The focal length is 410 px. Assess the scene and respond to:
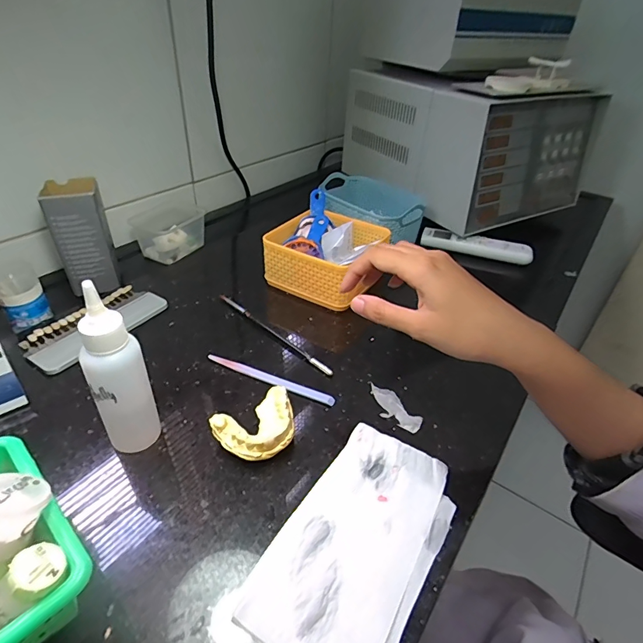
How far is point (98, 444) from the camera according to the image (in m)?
0.34

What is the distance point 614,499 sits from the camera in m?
0.31

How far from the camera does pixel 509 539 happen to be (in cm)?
107.9

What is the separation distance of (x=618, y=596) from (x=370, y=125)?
82.8 centimetres

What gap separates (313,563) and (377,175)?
2.390ft

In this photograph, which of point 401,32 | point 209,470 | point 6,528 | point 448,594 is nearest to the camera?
point 6,528

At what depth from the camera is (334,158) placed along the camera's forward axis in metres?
0.95

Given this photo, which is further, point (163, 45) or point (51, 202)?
point (163, 45)

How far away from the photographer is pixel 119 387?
299 mm

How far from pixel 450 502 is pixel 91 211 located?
0.48 meters

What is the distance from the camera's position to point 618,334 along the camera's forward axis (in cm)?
113.8

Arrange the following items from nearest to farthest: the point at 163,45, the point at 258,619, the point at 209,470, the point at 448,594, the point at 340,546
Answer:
the point at 258,619 → the point at 340,546 → the point at 209,470 → the point at 448,594 → the point at 163,45

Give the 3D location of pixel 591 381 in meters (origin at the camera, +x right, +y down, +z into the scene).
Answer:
(0.188, 0.042, 0.286)

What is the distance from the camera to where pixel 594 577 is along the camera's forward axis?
0.55 m

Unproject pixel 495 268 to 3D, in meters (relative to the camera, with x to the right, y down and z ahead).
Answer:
(0.293, -0.089, 0.693)

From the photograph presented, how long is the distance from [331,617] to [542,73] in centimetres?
78.1

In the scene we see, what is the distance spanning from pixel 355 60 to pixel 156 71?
0.41 metres

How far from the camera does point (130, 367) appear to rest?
1.001 ft

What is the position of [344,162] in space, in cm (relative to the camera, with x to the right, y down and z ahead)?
(5.0, -34.6, 89.5)

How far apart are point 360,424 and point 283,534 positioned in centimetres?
11.0

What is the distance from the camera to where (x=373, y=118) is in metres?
0.78

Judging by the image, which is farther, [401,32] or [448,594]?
[401,32]

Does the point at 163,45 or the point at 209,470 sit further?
the point at 163,45
